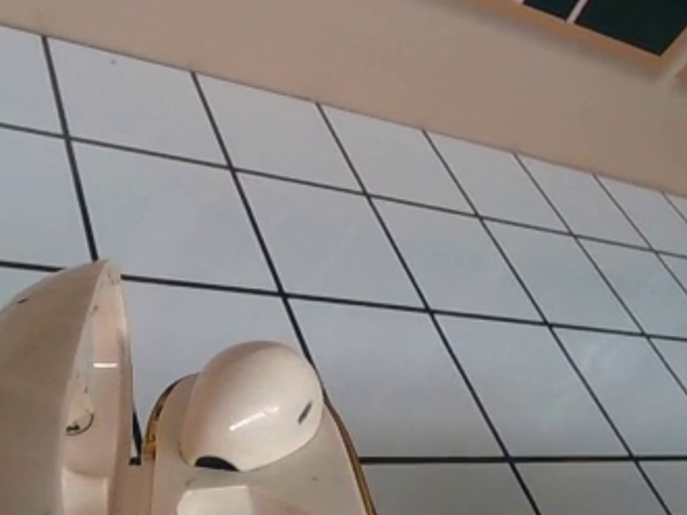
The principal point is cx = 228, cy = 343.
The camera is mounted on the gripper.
Operator: Compute the position of the earbud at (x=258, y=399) relative to the camera in cm. Axis convention: x forward, y right, z up.
Robot: (8.6, 0.3, -0.6)
Operator: How is the lid positioned relative to the camera? Give its x, y, z in cm, where the axes are x forward, y right, z up.
Robot: (6.1, -1.5, -0.8)
